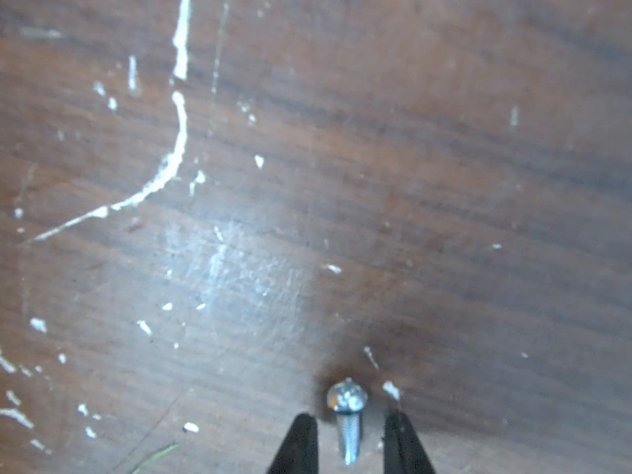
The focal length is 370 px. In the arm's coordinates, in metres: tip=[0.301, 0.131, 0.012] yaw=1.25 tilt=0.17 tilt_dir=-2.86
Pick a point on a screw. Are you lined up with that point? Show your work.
Screw: pixel (347, 423)
Going straight down, the gripper lands at: (347, 431)
Error right in the picture ≈ 0.000 m
Error up in the picture ≈ 0.003 m
Picture right, in the arm's axes = (cos(yaw), sin(yaw)) = (cos(1.25), sin(1.25)) = (0.315, 0.949)
Picture up, in the arm's axes = (-sin(yaw), cos(yaw)) = (-0.949, 0.315)
Move = error right × picture right + error up × picture up = 0.000 × (0.315, 0.949) + 0.003 × (-0.949, 0.315) = (-0.003, 0.001) m
New position = tip + move = (0.301, 0.131) + (-0.003, 0.001) = (0.298, 0.132) m
Length of the move = √((-0.003)² + 0.001²) = 0.003 m
Lined up (within 0.02 m)? 0.003 < 0.02, so yes
